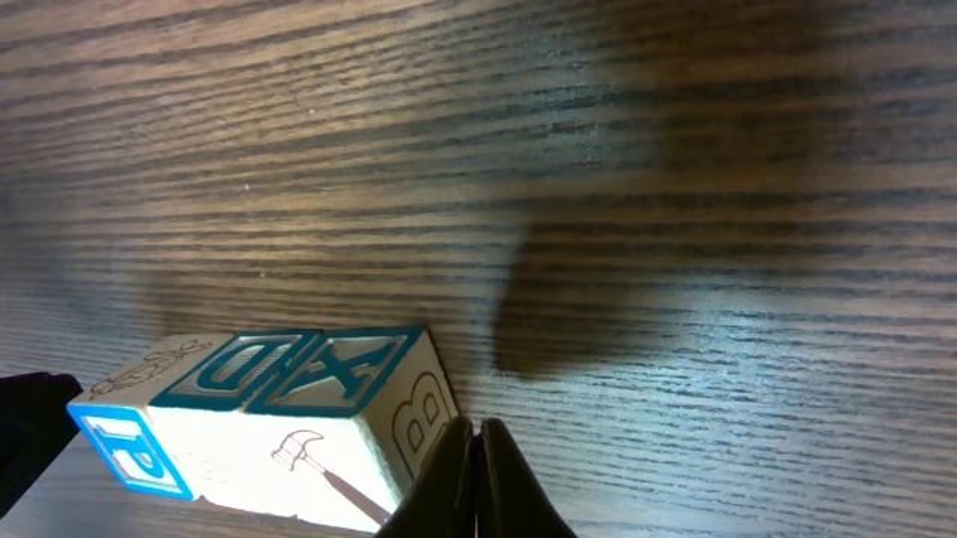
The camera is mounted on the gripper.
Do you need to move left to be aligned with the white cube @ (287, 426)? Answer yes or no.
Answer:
yes
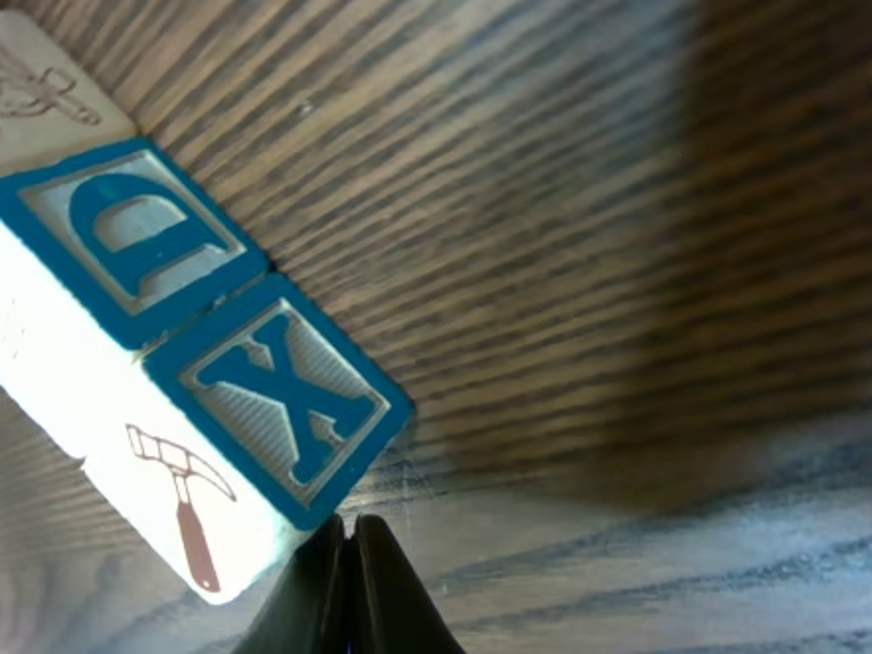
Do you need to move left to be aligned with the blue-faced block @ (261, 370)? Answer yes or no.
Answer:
yes
